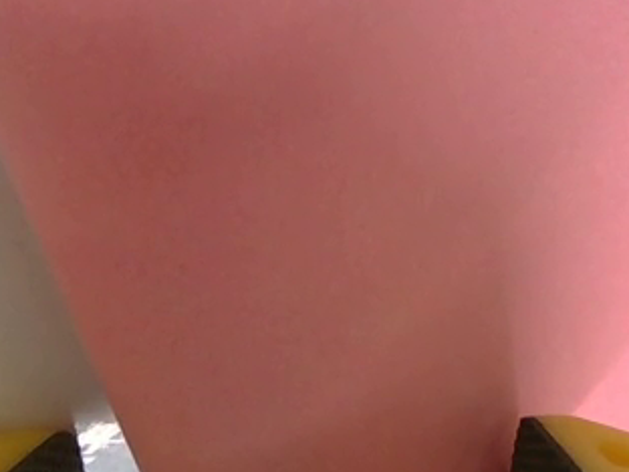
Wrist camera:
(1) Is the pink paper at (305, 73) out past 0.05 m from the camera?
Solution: yes
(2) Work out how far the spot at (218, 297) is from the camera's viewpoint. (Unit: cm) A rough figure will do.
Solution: The depth is 9 cm.
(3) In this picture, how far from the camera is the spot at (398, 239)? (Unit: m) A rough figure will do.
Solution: Roughly 0.09 m.
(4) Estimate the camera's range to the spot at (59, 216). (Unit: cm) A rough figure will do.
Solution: I'd say 8 cm.
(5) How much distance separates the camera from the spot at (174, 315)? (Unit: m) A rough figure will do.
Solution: About 0.09 m from the camera.
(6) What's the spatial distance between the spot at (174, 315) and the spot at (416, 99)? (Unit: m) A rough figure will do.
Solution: Just about 0.04 m.
